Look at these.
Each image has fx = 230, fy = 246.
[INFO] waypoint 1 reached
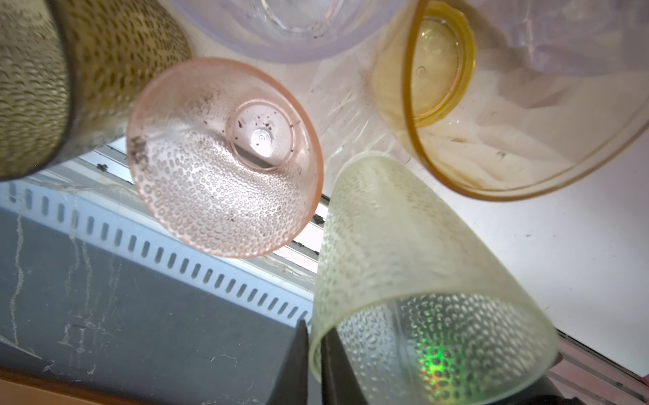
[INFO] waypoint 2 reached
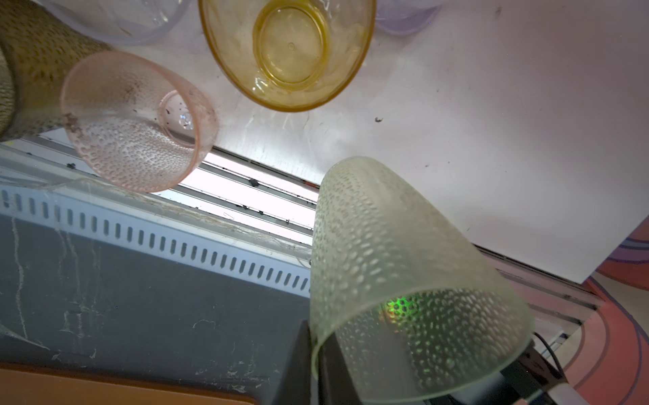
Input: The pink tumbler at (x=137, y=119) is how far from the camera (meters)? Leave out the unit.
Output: 0.177
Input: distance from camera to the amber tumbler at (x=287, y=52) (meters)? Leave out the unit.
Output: 0.188
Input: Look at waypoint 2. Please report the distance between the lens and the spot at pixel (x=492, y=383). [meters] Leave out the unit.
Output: 0.137
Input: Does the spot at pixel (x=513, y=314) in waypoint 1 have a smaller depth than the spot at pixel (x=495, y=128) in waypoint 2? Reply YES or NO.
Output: YES
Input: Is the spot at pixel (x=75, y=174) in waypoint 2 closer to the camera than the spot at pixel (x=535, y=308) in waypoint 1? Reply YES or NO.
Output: NO
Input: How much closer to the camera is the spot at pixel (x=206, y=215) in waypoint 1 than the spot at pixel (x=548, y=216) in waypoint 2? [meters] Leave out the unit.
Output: 0.158
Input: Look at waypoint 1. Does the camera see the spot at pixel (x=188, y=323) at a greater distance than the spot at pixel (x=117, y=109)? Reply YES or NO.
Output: YES
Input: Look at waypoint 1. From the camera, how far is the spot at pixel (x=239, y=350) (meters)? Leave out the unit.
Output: 0.246
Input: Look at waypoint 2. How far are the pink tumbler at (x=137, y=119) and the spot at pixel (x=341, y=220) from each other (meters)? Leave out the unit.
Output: 0.180
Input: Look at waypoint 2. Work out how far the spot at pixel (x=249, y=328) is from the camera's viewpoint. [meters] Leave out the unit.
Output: 0.298
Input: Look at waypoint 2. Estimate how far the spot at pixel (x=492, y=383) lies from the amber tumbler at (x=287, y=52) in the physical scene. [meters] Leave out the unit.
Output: 0.259
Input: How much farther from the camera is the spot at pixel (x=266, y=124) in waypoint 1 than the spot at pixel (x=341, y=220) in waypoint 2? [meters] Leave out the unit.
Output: 0.051
